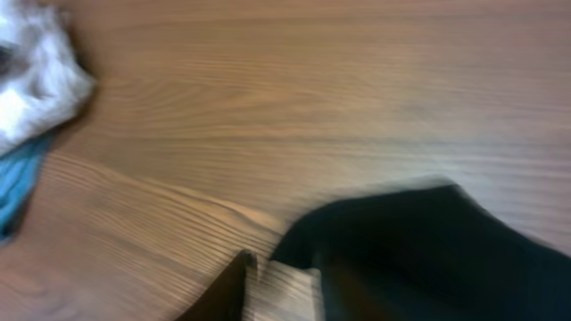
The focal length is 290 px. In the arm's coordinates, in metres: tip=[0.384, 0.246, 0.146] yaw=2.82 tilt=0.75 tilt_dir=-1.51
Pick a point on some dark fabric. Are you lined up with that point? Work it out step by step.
Dark fabric: at (442, 264)
Where the gripper would land if it went straight down: (345, 247)
Error right in the image ≈ 0.068 m
Error up in the image ≈ -0.010 m
Image right, in the arm's axes = (cos(yaw), sin(yaw)) = (cos(2.82), sin(2.82)) = (-0.949, 0.316)
Image up, in the arm's axes = (-sin(yaw), cos(yaw)) = (-0.316, -0.949)
Move = error right × image right + error up × image up = 0.068 × (-0.949, 0.316) + (-0.010) × (-0.316, -0.949) = (-0.061, 0.031) m
New position = tip + move = (0.384, 0.246) + (-0.061, 0.031) = (0.323, 0.277) m
Length of the move = √((-0.061)² + 0.031²) = 0.068 m
Lined up (within 0.02 m)? 0.068 ≥ 0.02, so no
